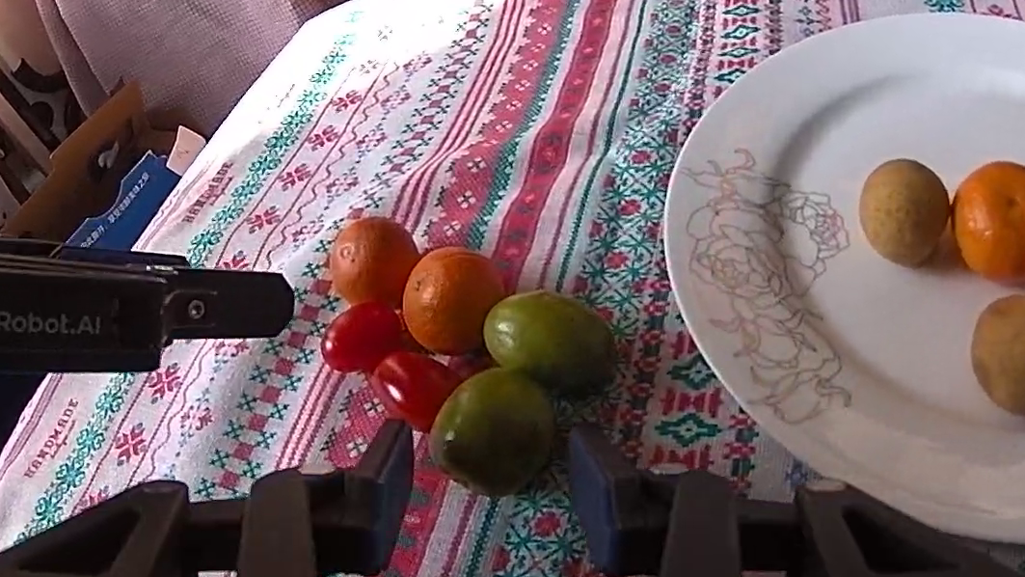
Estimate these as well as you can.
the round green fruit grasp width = 3.1 cm
